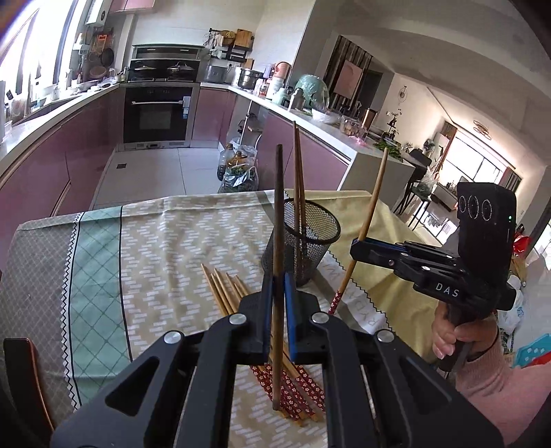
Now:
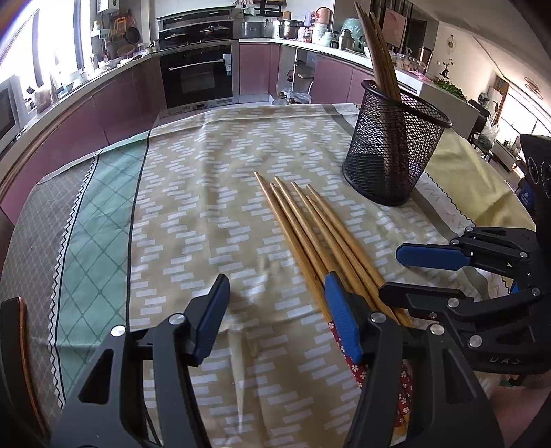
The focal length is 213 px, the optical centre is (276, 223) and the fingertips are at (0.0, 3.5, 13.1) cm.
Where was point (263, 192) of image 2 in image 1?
[207, 279]
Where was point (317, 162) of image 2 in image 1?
[244, 255]
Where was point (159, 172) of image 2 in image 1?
[134, 254]
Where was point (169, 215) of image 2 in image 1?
[147, 292]
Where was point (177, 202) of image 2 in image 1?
[151, 283]
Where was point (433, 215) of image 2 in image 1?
[327, 291]
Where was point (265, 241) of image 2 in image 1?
[209, 313]
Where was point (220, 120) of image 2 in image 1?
[176, 209]
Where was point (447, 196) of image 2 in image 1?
[345, 273]
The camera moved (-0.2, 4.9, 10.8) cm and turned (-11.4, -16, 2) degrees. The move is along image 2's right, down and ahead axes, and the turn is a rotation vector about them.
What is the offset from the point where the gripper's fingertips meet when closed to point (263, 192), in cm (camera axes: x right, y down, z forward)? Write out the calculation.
In image 1: (207, 279)
Lens distortion: too large to triangulate
Estimated depth ≈ 18.3 cm
Right of the camera = (x - centre x) × depth / focal length = (263 - 276) × 18.3 / 213 = -1.1 cm
Down from the camera = (y - centre y) × depth / focal length = (192 - 223) × 18.3 / 213 = -2.7 cm
Offset = (right, down, depth) - fingertips = (-1.1, -2.7, 18.3) - (0.0, 3.5, 13.1) = (-1.1, -6.2, 5.2) cm
Between the fingers? no
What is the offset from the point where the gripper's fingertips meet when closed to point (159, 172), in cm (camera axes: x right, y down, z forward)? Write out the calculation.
In image 1: (134, 254)
Lens distortion: too large to triangulate
Estimated depth ≈ 19.5 cm
Right of the camera ≈ -12.4 cm
Down from the camera ≈ -5.4 cm
Offset = (right, down, depth) - fingertips = (-12.4, -5.4, 19.5) - (0.0, 3.5, 13.1) = (-12.4, -8.9, 6.4) cm
Between the fingers? no
